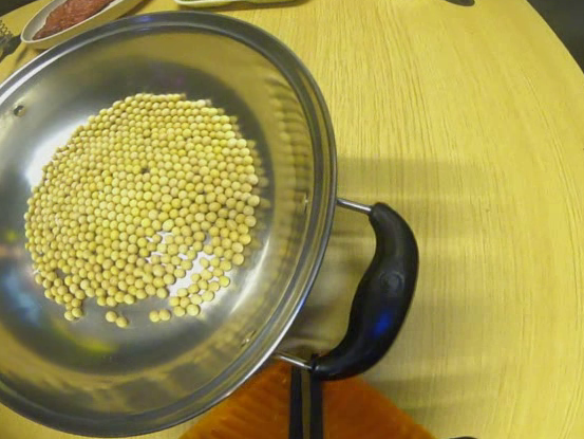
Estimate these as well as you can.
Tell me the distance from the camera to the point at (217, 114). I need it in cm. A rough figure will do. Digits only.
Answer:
21
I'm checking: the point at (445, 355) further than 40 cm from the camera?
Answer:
no
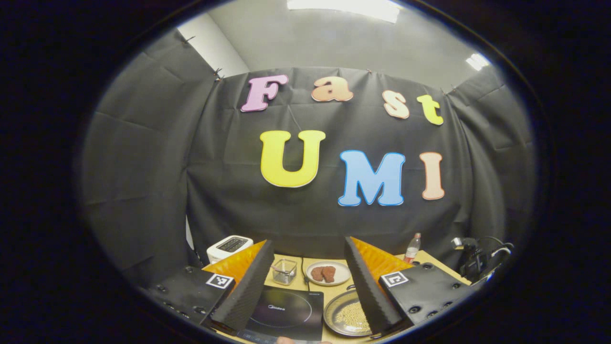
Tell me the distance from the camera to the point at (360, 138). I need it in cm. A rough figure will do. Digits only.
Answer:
81
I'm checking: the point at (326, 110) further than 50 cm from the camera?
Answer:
yes
